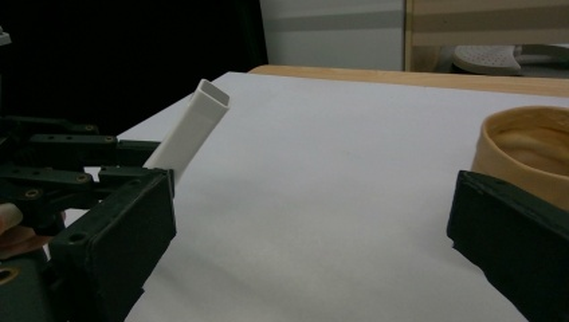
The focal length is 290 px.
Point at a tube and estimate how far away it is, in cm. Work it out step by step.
Pixel: (191, 126)
Endpoints: (176, 124), (203, 142)
Span in pixels = sqrt((203 - 176)^2 + (142 - 124)^2) = 32 px
Actual span ≈ 1.7 cm
Depth = focal length * actual span / span in pixels = 290 * 1.7 / 32 = 15.4 cm
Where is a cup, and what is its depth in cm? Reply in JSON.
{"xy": [530, 146], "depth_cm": 19.3}
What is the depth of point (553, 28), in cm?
104.3
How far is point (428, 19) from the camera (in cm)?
125.3
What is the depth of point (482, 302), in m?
0.171
